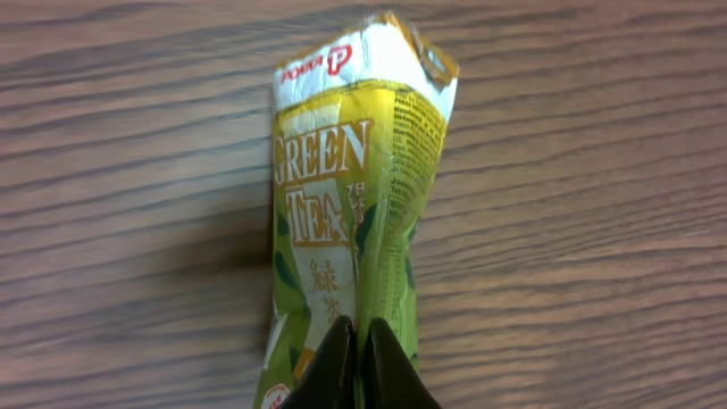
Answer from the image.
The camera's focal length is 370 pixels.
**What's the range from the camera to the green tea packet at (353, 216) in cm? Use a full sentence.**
The camera is separated from the green tea packet at (353, 216) by 9.4 cm.

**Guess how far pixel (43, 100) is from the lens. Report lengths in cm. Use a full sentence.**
Measured from the camera, pixel (43, 100) is 12.5 cm away.

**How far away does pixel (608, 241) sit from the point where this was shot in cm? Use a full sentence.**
Along the camera's viewing axis, pixel (608, 241) is 17.4 cm out.

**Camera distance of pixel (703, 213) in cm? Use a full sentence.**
The distance between the camera and pixel (703, 213) comes out to 18.7 cm.

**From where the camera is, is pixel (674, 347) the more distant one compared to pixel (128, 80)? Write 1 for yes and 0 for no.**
1

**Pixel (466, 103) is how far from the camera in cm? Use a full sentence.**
The scene depth at pixel (466, 103) is 15.9 cm.

